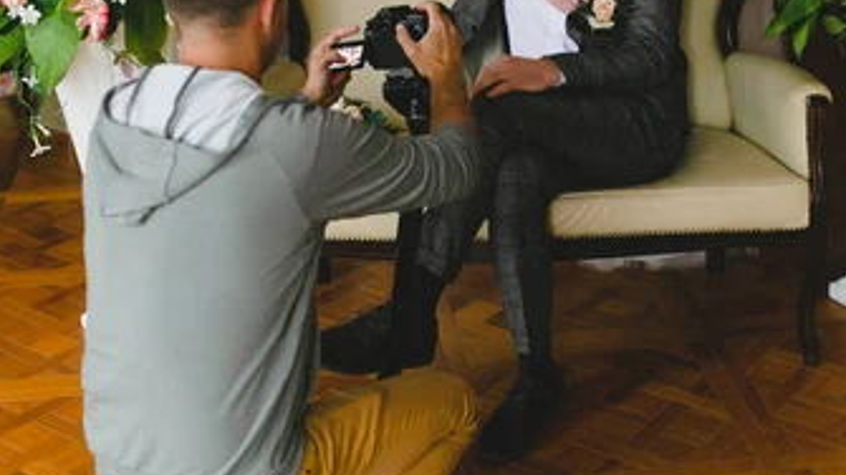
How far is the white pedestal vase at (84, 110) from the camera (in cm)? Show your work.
Opposite edges: (136, 68), (81, 173)
Physical span ≈ 27.5 cm
Span in pixels = sqrt((136 - 81)^2 + (173 - 68)^2) = 119 px
Focal length ≈ 1450 px
Distance from the camera = focal length * physical span / span in pixels = 1450 * 27.5 / 119 = 335.1 cm
